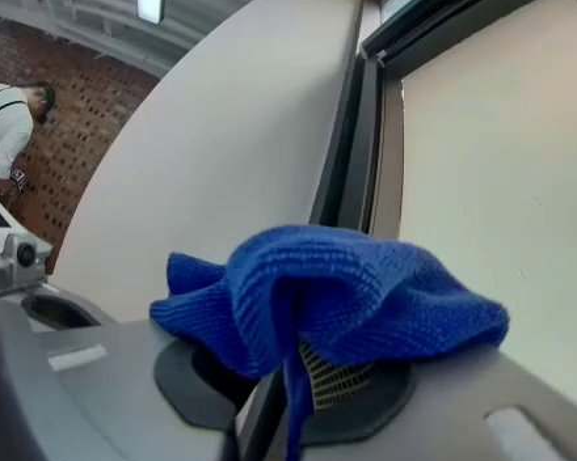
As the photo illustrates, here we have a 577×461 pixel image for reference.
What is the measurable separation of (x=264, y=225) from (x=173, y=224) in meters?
0.115

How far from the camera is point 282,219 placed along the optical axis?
0.921ft

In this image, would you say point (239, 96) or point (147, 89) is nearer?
point (239, 96)

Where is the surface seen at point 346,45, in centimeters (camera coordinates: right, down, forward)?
(16.7, -51.8, 40.2)

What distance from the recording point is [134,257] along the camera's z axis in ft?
0.639

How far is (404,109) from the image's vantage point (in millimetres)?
306

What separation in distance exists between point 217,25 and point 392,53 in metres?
1.782

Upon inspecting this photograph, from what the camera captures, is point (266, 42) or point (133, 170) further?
point (266, 42)

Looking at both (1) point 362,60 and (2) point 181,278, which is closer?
(2) point 181,278

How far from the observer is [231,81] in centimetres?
24.9

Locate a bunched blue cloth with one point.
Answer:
[329, 296]

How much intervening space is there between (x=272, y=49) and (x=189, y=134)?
0.252 metres

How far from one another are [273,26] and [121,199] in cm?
44.2

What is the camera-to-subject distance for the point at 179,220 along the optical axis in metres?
0.220

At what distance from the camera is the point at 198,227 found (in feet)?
0.756

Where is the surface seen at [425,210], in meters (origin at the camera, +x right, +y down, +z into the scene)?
(0.181, -0.023, 0.230)

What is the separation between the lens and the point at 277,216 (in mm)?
278

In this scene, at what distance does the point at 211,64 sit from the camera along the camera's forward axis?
0.767 ft
